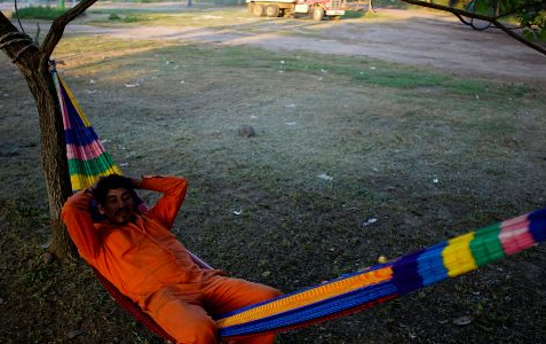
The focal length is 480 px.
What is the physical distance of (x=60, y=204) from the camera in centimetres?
272

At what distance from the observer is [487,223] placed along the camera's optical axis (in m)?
3.33

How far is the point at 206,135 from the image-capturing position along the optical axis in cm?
506

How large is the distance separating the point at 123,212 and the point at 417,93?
241 inches

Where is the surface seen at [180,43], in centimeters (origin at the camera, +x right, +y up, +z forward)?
(-237, 330, 1218)

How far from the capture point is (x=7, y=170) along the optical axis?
3987 mm

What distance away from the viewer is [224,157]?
14.6 feet

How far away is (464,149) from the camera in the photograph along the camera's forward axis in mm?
4814

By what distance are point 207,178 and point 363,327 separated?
80.3 inches

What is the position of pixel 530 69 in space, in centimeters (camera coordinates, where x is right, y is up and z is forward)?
(547, 218, 1003)

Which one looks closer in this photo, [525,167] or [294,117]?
[525,167]

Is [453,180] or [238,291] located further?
[453,180]

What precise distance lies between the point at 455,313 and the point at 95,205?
181cm

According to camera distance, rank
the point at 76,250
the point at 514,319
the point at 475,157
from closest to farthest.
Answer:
the point at 514,319 → the point at 76,250 → the point at 475,157

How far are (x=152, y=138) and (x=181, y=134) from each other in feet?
1.02

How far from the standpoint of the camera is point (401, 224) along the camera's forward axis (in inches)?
131

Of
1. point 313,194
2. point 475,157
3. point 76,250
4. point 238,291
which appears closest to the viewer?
point 238,291

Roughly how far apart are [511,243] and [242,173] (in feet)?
9.48

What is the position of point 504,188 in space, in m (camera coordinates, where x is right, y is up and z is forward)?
(1.89, -0.13, 3.91)

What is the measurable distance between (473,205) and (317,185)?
1.19 meters

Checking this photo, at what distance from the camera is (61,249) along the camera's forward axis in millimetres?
2793

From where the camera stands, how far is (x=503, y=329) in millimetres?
2299

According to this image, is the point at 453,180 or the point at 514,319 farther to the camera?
the point at 453,180
